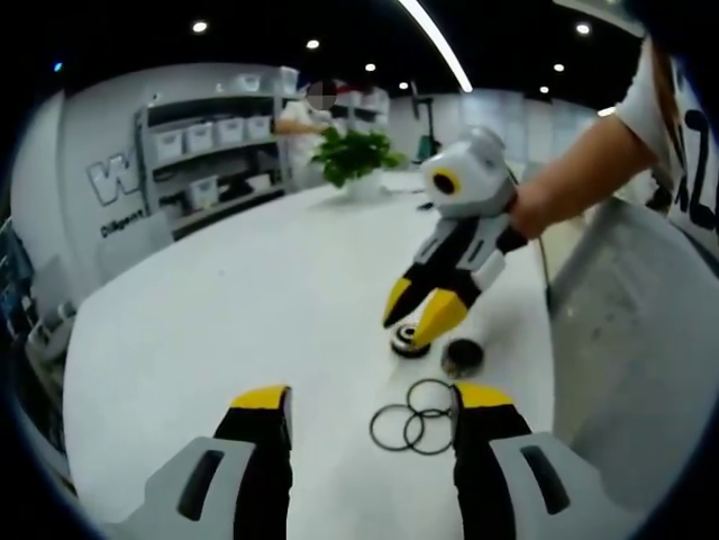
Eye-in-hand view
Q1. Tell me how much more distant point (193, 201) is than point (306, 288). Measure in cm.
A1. 136.6 centimetres.

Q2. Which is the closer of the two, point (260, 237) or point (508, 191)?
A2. Point (508, 191).

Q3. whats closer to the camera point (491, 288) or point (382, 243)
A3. Point (491, 288).

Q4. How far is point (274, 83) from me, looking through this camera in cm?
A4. 182.5 centimetres.

